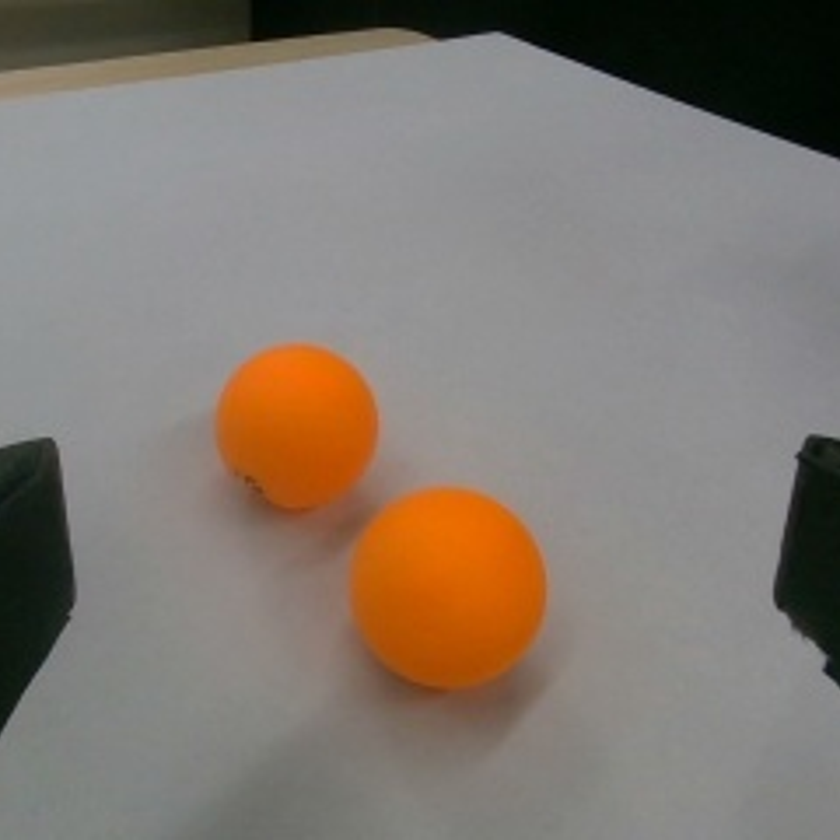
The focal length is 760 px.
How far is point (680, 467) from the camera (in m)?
0.226
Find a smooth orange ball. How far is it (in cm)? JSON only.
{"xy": [449, 565], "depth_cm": 14.2}
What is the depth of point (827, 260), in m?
0.349
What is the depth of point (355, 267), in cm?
29.3
